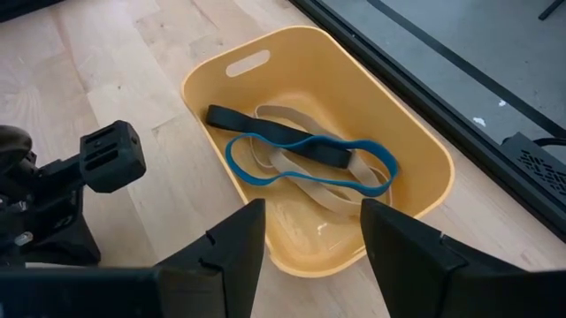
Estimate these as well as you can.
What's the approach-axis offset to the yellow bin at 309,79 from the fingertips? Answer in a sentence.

Ignoring sideways offset, the yellow bin at 309,79 is ahead of the fingertips along the gripper's pointing direction by 21.9 centimetres.

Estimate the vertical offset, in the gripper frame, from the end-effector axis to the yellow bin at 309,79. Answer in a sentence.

The TCP, moving up or down in the end effector's frame to center on the yellow bin at 309,79, needs to go 3.0 centimetres up.

